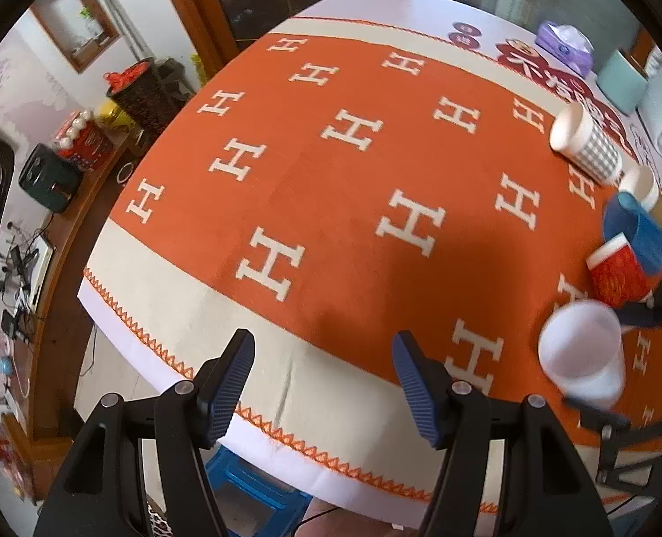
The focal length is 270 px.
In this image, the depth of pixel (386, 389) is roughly 182 mm.
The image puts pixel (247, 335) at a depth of 114 mm.
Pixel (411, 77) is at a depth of 262 mm.
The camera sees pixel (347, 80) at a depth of 267 mm.
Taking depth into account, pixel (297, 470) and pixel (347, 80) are 395 mm apart.
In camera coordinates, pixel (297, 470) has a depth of 169 mm.
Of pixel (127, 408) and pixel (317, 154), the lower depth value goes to pixel (127, 408).
